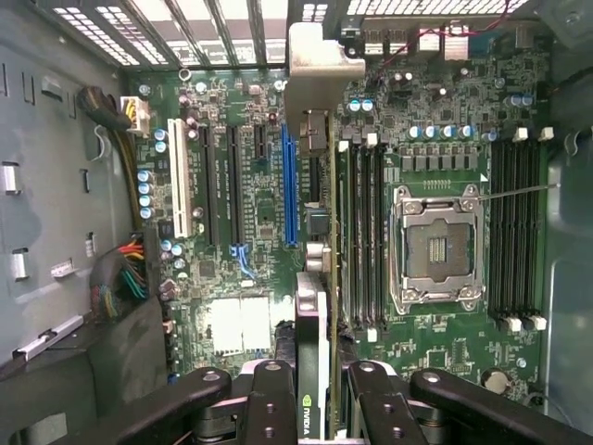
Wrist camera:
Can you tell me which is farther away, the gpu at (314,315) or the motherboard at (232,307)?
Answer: The motherboard.
